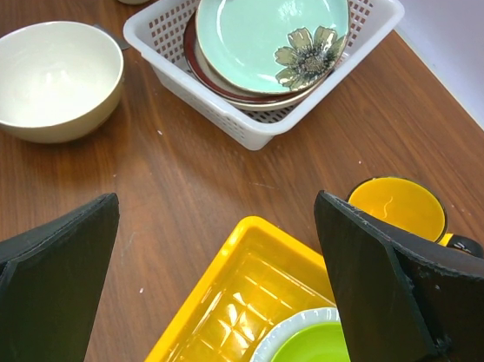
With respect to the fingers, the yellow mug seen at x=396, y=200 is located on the right.
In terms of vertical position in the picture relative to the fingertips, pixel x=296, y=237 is further down.
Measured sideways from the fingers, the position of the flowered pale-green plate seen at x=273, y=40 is 7 centimetres right.
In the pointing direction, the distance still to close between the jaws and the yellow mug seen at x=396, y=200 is 11 centimetres.
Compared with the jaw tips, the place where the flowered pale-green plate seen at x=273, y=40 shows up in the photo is higher.
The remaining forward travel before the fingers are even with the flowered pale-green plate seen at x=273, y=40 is 33 centimetres.
